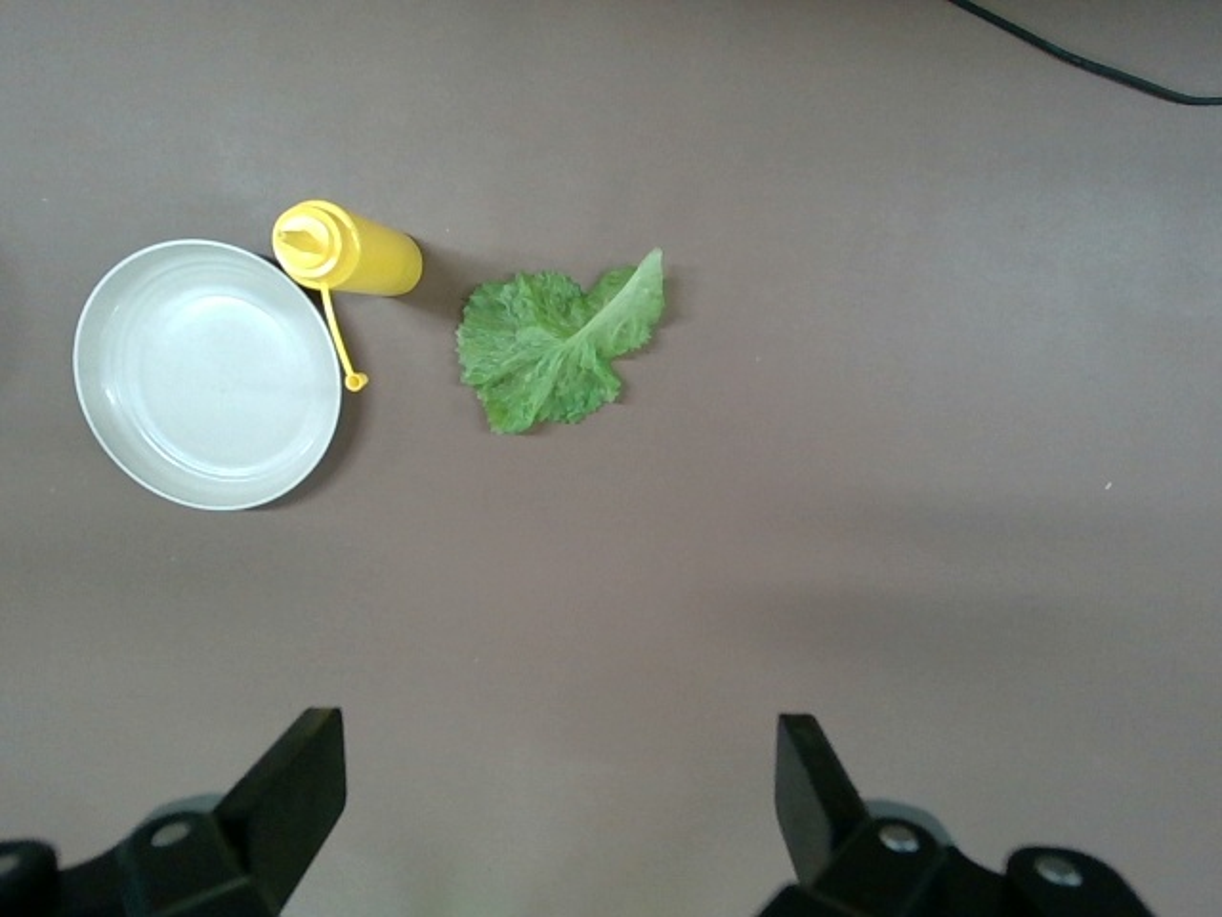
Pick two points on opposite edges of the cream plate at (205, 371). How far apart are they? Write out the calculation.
Actual span ≈ 19.9 cm
Edge pixels: (106, 275), (306, 475)
Apparent span = sqrt((306 - 106)^2 + (475 - 275)^2) = 283 px
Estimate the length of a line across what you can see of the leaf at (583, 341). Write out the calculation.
Actual span ≈ 14.2 cm
Edge pixels: (461, 362), (652, 330)
Apparent span = sqrt((652 - 461)^2 + (362 - 330)^2) = 194 px
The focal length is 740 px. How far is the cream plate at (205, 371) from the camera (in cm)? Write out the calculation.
Depth = focal length * actual span / apparent span = 740 * 19.9 / 283 = 52.0 cm
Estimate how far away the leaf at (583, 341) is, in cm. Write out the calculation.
Depth = focal length * actual span / apparent span = 740 * 14.2 / 194 = 54.2 cm
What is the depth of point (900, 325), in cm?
53.9
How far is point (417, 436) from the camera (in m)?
0.568
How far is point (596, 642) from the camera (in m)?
0.594
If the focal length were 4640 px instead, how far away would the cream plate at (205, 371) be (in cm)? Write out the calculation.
Depth = focal length * actual span / apparent span = 4640 * 19.9 / 283 = 326.3 cm
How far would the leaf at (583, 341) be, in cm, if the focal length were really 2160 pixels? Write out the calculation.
Depth = focal length * actual span / apparent span = 2160 * 14.2 / 194 = 158.1 cm
